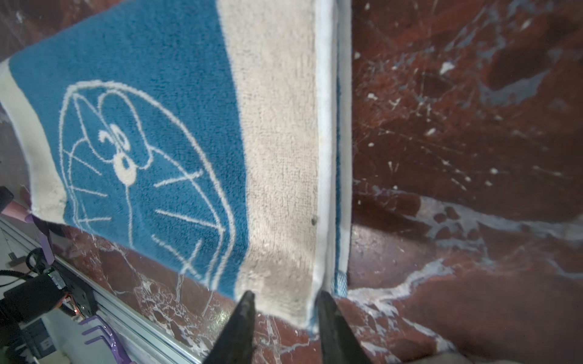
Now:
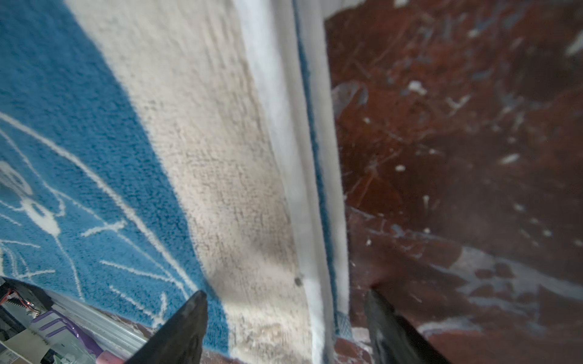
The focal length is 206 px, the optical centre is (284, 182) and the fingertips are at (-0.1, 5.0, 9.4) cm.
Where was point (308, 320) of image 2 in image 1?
[312, 265]
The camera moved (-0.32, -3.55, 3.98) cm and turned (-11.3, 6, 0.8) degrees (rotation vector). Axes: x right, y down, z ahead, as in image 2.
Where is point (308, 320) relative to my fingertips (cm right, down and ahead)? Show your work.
Same point in image 1: (312, 265)
Lens distortion: small
Corrected for the turn = (312, 265) rotated by (11.3, -6, -0.8) degrees = (290, 220)
Shift in y = 220 - 320 = -100 px
Pixels from centre = 220 - 182 = 38 px
Depth = (focal length · move down - pixels from centre · move ahead) / shift = (206 · (-3.55) - 38 · 3.98) / (-100) = (-731.3 - 151.24) / (-100) = -882.54 / (-100) = 8.8 cm
Right of the camera ≈ 1.0 cm
Down from the camera ≈ 5.5 cm
Offset = (right, down, depth) - fingertips = (1.0, 5.5, 8.8) - (-0.1, 5.0, 9.4) = (1.1, 0.5, -0.6) cm
Between the fingers? yes
